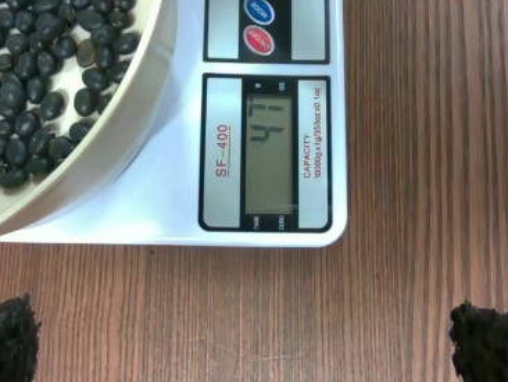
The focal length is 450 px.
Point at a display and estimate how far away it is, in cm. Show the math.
Position in the image: (269, 109)
Edges: (269, 95), (269, 214)
Span in pixels = 214 - 95 = 119 px
Real span ≈ 5.2 cm
Distance from the camera = focal length · real span / span in pixels = 450 · 5.2 / 119 = 19.7 cm
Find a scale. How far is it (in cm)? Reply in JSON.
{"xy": [232, 181], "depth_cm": 19.1}
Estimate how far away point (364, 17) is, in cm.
21.8
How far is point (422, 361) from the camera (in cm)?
19.3
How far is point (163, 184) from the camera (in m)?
0.192
